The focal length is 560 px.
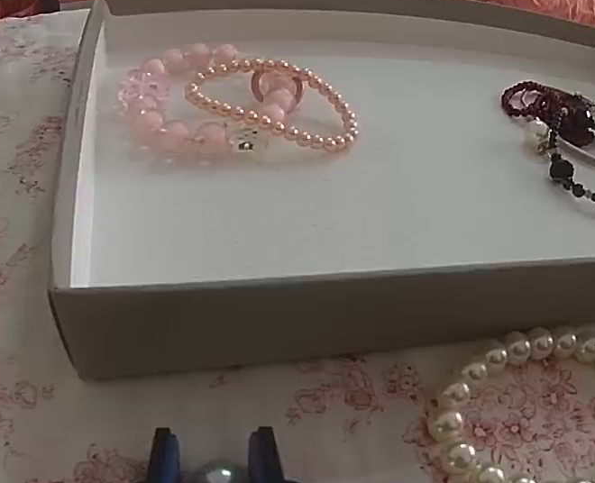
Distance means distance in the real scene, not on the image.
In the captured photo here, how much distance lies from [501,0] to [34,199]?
49.45 inches

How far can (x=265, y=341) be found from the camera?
13.3 cm

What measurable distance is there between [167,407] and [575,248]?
0.524ft

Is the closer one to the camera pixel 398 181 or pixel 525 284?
pixel 525 284

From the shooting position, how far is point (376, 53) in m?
0.289

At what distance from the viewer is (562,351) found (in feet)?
0.508

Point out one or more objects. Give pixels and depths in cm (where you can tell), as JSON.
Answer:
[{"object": "grey shallow box", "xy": [398, 308], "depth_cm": 13.4}, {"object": "silver bangle", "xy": [582, 152]}, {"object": "white pearl bracelet", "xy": [545, 416]}]

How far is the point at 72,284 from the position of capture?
0.127 metres

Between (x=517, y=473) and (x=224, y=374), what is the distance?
0.083m

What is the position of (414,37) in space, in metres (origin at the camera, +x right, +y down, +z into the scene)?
(0.070, -0.119, 0.303)

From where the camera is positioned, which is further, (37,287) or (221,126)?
(221,126)

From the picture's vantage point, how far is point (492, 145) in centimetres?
23.9

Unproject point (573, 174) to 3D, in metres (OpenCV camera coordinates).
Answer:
(0.121, -0.032, 0.221)

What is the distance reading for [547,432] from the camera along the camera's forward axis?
0.454 ft

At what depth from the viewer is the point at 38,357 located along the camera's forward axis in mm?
135

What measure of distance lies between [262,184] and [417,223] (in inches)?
2.21

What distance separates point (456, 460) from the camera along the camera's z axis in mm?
124

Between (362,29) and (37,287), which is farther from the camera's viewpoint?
(362,29)
